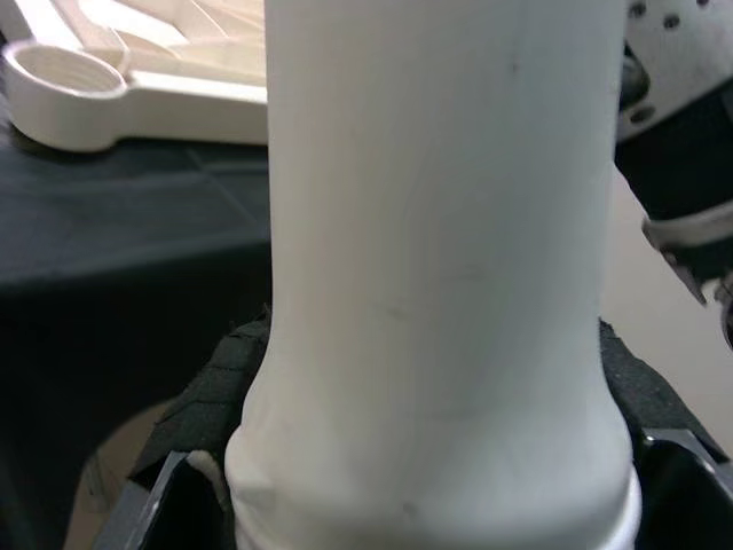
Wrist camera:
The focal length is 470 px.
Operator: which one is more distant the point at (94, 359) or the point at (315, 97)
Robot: the point at (94, 359)
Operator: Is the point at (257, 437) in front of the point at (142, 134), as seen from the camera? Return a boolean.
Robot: true
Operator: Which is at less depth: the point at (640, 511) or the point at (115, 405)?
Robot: the point at (640, 511)
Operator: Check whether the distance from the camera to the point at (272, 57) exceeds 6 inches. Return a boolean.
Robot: false
